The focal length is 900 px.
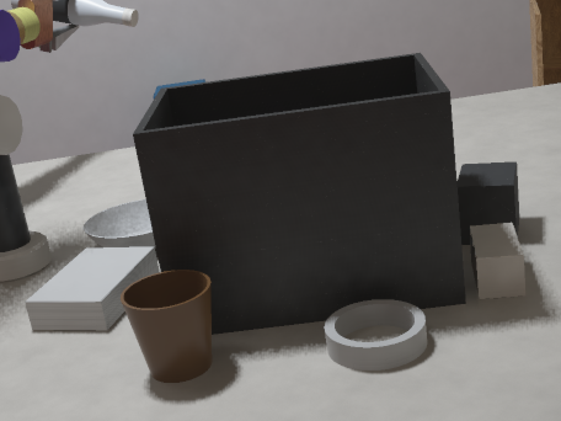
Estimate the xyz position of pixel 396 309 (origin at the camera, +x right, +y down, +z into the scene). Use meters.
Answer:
(0.113, 0.097, 0.876)

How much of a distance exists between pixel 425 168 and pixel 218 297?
243mm

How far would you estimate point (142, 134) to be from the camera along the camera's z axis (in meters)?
0.851

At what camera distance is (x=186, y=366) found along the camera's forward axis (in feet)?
2.739

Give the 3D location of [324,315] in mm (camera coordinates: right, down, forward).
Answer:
(45, 107, 915)

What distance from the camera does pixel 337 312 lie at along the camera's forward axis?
87.9 centimetres

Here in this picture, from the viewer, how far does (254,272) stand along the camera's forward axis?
0.899 metres

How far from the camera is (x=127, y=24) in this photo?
1.580 metres

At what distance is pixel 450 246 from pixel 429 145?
0.350 feet

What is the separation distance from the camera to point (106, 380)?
0.864 meters

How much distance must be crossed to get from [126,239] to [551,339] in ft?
1.776

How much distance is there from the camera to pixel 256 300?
0.910m

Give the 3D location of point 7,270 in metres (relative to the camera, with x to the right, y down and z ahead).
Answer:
(-0.342, 0.075, 1.128)

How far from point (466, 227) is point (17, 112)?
56.7 centimetres

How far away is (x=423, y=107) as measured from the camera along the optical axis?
2.756ft

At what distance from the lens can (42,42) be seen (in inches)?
59.27
